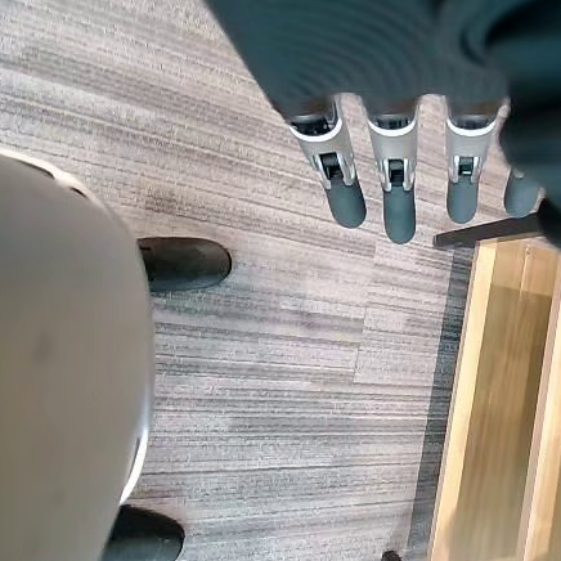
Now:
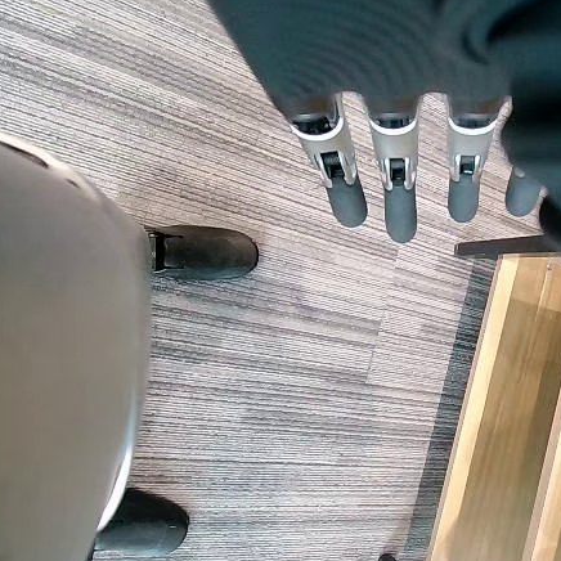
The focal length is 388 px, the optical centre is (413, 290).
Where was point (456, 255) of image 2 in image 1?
[435, 247]
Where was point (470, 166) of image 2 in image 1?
on the gripper
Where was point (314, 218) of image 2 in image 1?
[286, 220]
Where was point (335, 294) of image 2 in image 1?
[314, 295]
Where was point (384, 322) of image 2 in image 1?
[367, 319]
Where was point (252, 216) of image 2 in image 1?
[222, 223]
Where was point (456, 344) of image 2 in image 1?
[442, 335]
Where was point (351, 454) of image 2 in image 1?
[345, 454]
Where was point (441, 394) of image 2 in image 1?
[432, 387]
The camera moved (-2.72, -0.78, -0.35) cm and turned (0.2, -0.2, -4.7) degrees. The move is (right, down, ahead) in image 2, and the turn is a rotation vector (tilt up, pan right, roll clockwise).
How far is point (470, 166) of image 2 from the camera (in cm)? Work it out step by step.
Same point in image 1: it moves with the camera, so can't triangulate
Estimated depth ≈ 15.3 cm
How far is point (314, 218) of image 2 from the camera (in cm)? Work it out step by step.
Same point in image 1: (286, 220)
Lens distortion: small
With the camera's turn undone = (286, 220) rotated by (-0.2, 0.2, 4.7) degrees = (294, 211)
Shift in x = 294 − 314 = -20 px
Pixels from centre = 294 − 413 = -119 px
Depth = (focal length × move right − pixels from centre × move ahead) ÷ shift = (388 × (-2.72) − (-119) × (-0.35)) ÷ (-20) = (-1055.36 − 41.65) ÷ (-20) = -1097.01 ÷ (-20) = 54.9 cm
